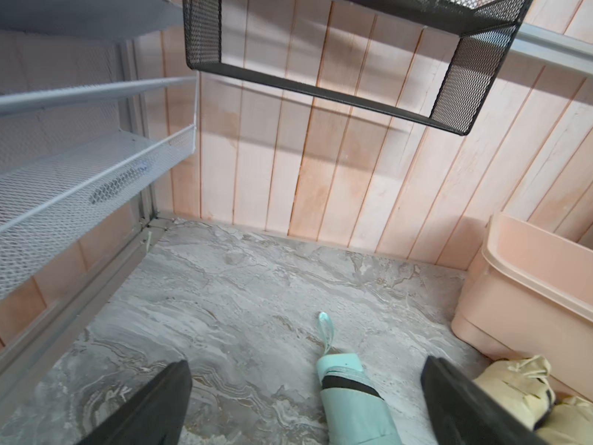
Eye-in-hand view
**Question:** From the tips of the fingers, how far forward along the approach axis is the pale pink plastic storage box @ (554, 300)? Use a full sentence.
**Answer:** To be level with the pale pink plastic storage box @ (554, 300), the gripper must still advance 14.6 cm.

**Question:** The pale pink plastic storage box @ (554, 300), left of the hand or right of it? Use a full sentence.
**Answer:** Relative to my fingers, the pale pink plastic storage box @ (554, 300) is on my right.

